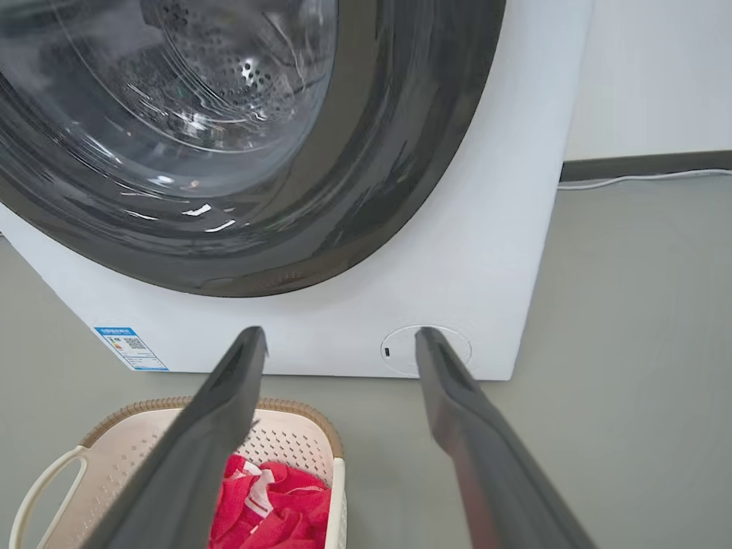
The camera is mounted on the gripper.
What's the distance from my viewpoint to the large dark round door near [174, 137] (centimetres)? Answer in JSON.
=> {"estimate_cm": 36.0}
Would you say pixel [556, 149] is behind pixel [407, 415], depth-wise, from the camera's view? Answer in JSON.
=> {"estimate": false}
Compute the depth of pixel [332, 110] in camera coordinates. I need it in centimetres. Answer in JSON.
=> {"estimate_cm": 28.4}
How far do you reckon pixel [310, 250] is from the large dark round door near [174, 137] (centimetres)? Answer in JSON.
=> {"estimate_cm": 17.4}
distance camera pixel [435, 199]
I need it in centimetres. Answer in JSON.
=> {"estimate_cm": 35.0}
